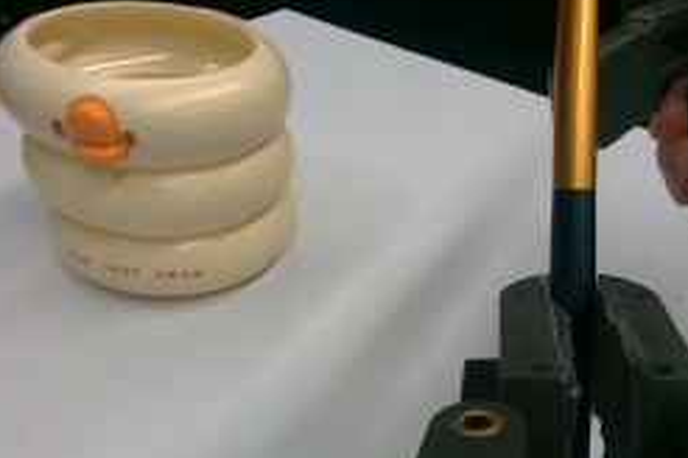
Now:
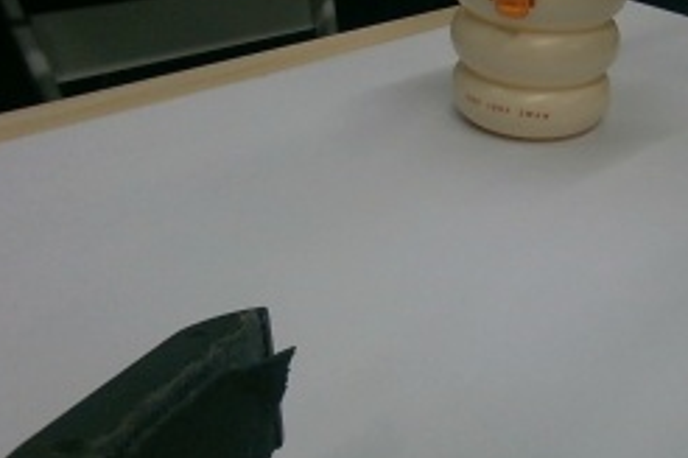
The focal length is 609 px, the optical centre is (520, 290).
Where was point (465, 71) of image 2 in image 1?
[63, 217]
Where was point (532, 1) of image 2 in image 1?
[131, 139]
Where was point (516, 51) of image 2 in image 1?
[127, 199]
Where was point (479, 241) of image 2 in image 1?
out of view
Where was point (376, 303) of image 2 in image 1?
out of view
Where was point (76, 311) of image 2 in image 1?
out of view
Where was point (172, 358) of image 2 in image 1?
on the gripper
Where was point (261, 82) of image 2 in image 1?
out of view
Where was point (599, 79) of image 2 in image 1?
[272, 204]
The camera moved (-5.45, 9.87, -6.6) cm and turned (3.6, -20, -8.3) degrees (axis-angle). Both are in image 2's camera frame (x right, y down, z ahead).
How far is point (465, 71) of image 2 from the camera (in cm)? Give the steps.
Match in image 1: (63, 217)
Lens distortion: small
With the camera's turn undone = (63, 217) rotated by (-3.6, 20, 8.3) degrees = (346, 224)
Parallax in y = 224 - 71 = 153 px
Pixels from centre = 224 - 290 = -66 px
Depth = (focal length × move down - pixels from centre × move ahead) / parallax = (609 × 9.87 - (-66) × (-6.6)) / 153 = (6010.83 - 435.6) / 153 = 5575.23 / 153 = 36.4 cm
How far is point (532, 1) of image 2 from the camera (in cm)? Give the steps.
Match in image 1: (131, 139)
Lens distortion: small
With the camera's turn undone = (131, 139) rotated by (-3.6, 20, 8.3) degrees = (405, 164)
Parallax in y = 164 - 1 = 163 px
Pixels from centre = 164 - 290 = -126 px
Depth = (focal length × move down - pixels from centre × move ahead) / parallax = (609 × 9.87 - (-126) × (-6.6)) / 163 = (6010.83 - 831.6) / 163 = 5179.23 / 163 = 31.8 cm
